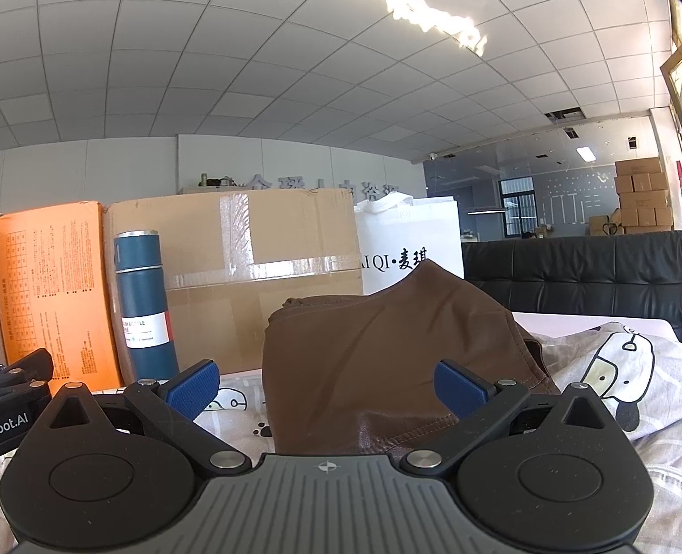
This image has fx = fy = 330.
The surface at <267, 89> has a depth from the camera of nine feet.
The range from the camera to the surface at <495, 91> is nine feet.
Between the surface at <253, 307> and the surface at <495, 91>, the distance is twelve feet.
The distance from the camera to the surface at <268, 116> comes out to eleven feet.
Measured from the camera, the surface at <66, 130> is eight feet away.
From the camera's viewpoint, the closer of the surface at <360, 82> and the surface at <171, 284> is the surface at <171, 284>.
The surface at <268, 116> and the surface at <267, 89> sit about two feet from each other.
